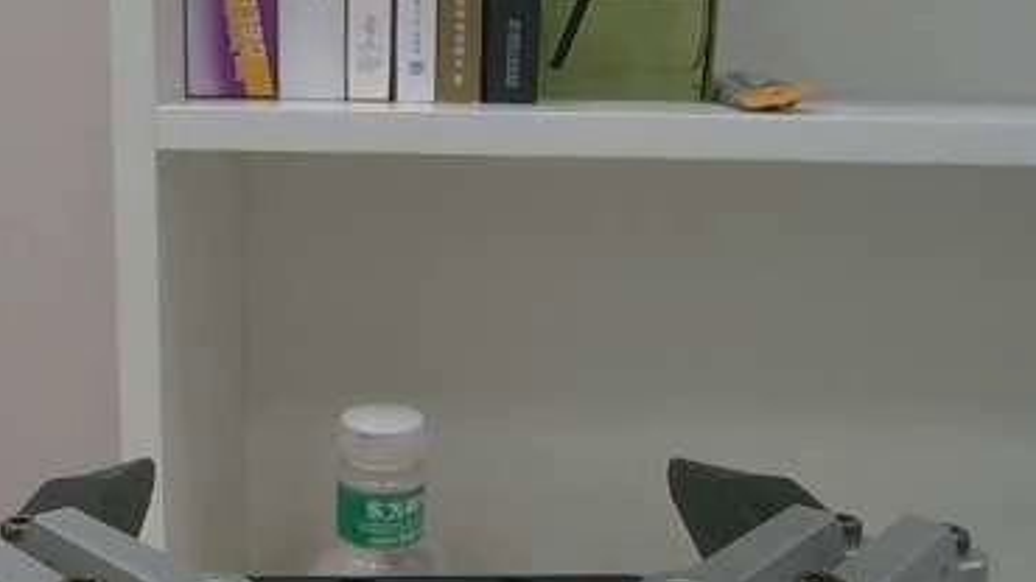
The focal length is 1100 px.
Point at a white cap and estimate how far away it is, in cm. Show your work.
Location: (382, 435)
Edge pixels: (340, 437), (427, 437)
Apparent size = 427 - 340 = 87 px
Real size ~ 3.9 cm
Distance = focal length * real size / apparent size = 1100 * 3.9 / 87 = 49.3 cm
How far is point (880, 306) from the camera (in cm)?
68.9
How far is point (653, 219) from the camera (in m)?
0.687
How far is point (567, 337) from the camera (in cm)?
70.2
